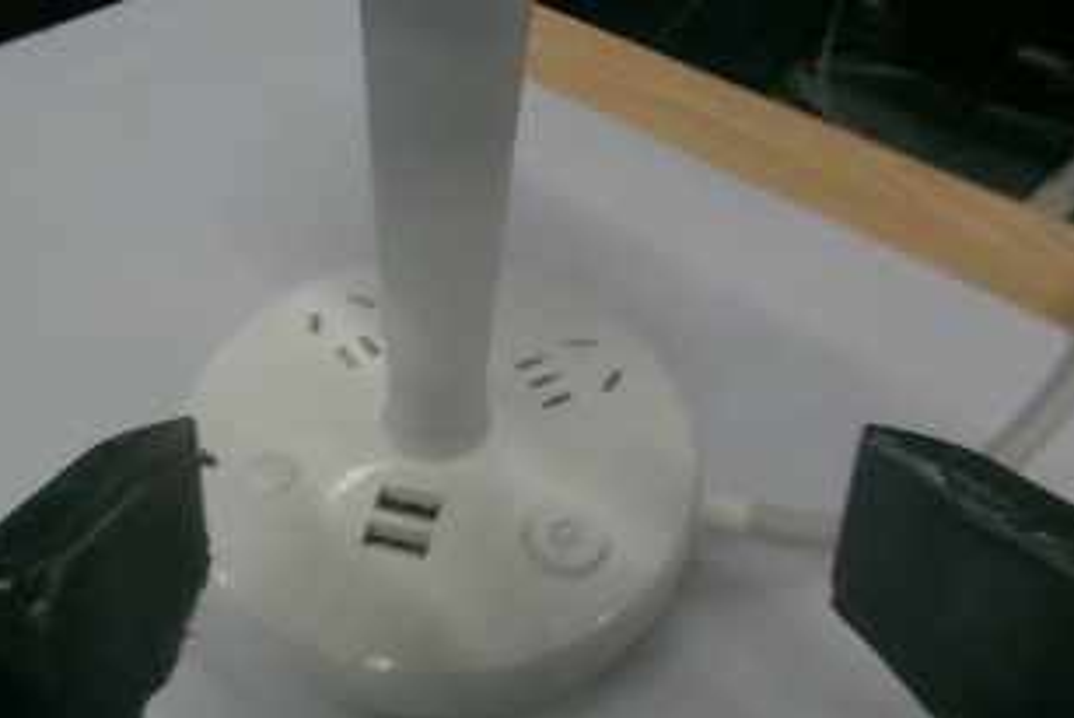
- For my lab report, what is the width of the round button near (564, 534)?
- 0.6 in.
- What distance separates the round button near (564, 534) from the camera?
- 5.9 in.
